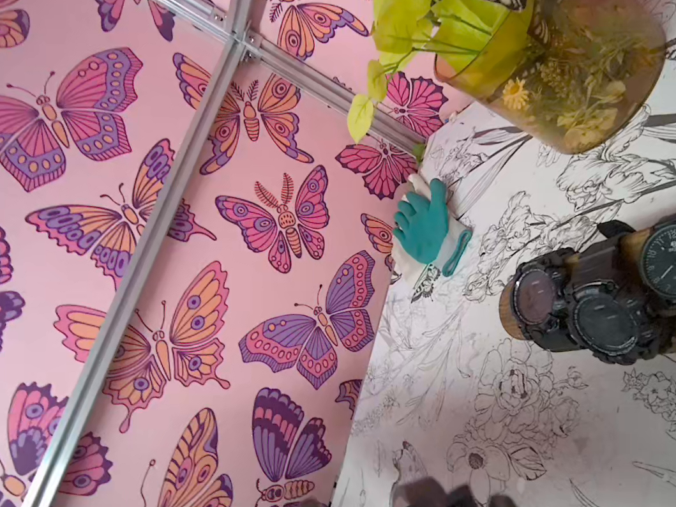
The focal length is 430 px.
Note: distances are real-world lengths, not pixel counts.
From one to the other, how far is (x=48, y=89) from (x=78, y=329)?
0.340 metres

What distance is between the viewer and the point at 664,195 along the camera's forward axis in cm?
32.4

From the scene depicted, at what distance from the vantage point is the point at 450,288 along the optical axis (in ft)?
1.895

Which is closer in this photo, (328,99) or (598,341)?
(598,341)

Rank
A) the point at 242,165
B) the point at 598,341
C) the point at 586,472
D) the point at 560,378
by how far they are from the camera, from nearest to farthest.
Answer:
the point at 598,341
the point at 586,472
the point at 560,378
the point at 242,165

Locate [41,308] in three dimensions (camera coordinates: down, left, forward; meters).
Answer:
(0.076, 0.413, 0.683)

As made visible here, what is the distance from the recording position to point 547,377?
37.0 cm

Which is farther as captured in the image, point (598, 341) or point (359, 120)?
point (359, 120)

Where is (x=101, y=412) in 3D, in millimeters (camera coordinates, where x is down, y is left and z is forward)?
(219, 338, 681)

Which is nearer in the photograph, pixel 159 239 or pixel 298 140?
pixel 159 239

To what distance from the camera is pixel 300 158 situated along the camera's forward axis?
85.6 centimetres

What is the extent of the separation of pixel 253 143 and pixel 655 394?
0.724 m

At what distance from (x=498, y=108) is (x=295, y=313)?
19.91 inches

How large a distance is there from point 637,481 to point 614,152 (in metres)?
0.279

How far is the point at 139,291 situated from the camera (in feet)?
2.317

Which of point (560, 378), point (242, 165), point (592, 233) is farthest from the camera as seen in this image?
point (242, 165)

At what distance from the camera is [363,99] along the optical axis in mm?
406

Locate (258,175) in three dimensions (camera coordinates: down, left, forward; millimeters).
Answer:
(-129, 136, 822)

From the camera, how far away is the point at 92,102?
75.1 centimetres

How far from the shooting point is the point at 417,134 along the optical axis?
0.914 m

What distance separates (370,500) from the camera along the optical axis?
1.883ft

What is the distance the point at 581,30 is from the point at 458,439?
0.394 m

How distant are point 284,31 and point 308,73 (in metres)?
0.081
